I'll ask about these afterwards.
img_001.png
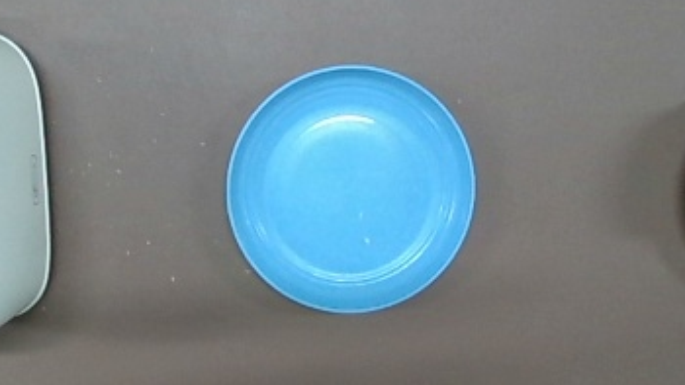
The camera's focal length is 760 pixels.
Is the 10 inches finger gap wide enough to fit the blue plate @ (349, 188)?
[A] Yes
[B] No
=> [A] Yes
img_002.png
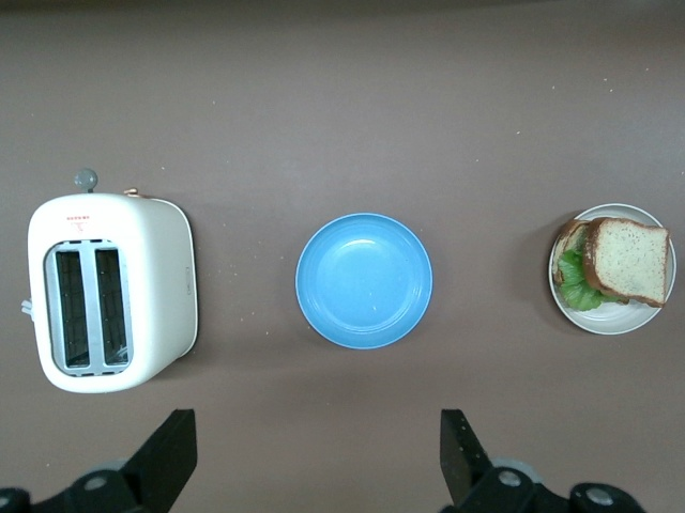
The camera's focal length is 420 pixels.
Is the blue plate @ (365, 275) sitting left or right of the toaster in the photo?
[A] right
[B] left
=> [A] right
